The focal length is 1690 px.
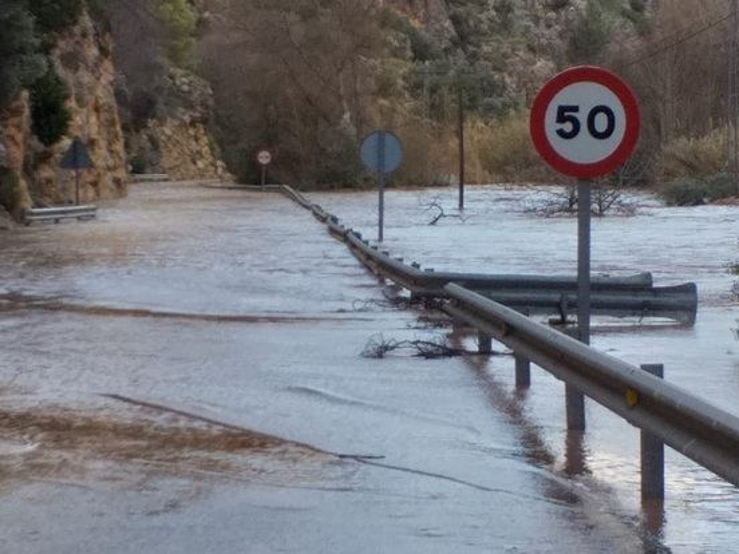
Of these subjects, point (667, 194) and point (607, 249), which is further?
point (667, 194)

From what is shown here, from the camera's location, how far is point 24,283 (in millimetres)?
22230

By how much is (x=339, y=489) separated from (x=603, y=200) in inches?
1619

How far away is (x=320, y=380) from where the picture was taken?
41.9ft

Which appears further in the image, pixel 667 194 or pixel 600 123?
pixel 667 194

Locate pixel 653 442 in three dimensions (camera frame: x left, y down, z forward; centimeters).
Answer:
(-135, 78, 803)

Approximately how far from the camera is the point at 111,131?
7075 centimetres

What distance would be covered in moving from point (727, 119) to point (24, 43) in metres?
29.4

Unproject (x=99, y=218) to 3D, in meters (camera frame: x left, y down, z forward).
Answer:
(7.39, -1.60, 46.24)

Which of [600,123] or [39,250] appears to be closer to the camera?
[600,123]

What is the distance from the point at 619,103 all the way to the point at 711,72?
2527 inches

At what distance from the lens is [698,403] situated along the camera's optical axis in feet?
23.7

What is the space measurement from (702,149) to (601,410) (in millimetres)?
50933

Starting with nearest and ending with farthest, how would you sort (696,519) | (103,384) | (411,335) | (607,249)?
(696,519) → (103,384) → (411,335) → (607,249)

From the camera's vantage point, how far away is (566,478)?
888 cm

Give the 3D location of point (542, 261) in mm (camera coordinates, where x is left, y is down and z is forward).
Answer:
(-2814, -250, 27527)

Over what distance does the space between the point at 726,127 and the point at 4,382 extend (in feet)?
164

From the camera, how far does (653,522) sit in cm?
774

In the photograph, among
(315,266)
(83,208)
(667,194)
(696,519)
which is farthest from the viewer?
(667,194)

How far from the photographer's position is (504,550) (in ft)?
23.6

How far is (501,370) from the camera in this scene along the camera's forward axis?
13.3 meters

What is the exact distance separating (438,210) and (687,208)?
7.63 metres

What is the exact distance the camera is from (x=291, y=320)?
1769 centimetres
